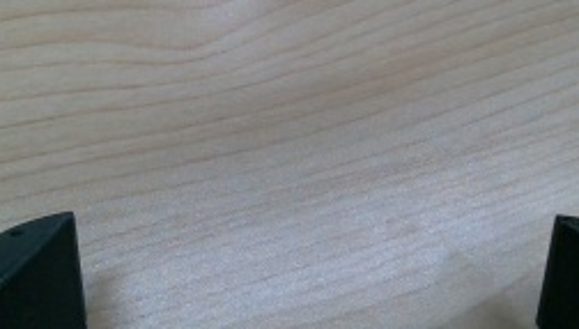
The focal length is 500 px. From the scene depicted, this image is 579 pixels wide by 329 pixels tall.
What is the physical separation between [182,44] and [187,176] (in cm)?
4.1

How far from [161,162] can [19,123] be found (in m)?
0.037

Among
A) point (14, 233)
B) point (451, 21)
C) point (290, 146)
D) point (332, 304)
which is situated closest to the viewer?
point (14, 233)

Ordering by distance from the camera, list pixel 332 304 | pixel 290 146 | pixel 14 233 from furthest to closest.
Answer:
pixel 290 146 → pixel 332 304 → pixel 14 233

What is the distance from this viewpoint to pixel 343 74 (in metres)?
0.132

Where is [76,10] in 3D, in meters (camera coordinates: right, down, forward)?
(-0.059, -0.043, 0.139)

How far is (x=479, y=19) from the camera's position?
14.6 cm

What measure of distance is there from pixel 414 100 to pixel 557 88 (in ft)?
0.125

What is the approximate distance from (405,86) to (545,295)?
0.204 feet

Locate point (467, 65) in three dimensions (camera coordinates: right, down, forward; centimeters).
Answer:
(4.7, -2.6, 13.6)

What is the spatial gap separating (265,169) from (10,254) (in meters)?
0.059

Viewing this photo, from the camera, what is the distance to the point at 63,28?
13.5 centimetres

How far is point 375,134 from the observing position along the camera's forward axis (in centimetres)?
12.2

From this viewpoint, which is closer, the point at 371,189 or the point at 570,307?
the point at 570,307

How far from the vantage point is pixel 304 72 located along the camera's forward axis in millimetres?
131

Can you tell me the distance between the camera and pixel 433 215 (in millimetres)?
111

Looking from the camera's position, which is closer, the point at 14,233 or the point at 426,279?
the point at 14,233

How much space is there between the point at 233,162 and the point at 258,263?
0.084 feet

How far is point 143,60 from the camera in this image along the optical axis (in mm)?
130

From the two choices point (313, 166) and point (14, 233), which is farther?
point (313, 166)

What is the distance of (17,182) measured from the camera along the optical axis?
109mm

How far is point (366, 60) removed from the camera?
0.135m

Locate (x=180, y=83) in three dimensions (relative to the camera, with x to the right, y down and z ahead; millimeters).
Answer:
(-28, -20, 127)
